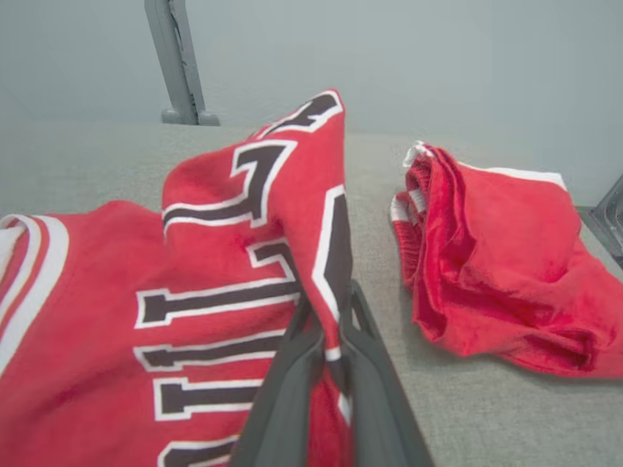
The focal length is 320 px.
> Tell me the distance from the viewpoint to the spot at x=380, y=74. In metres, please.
0.604
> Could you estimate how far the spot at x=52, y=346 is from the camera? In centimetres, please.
15.4
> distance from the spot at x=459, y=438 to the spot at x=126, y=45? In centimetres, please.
74.0
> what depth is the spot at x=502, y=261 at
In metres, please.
0.161
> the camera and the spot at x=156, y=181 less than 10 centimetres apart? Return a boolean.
False
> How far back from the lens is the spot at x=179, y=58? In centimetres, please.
61.2
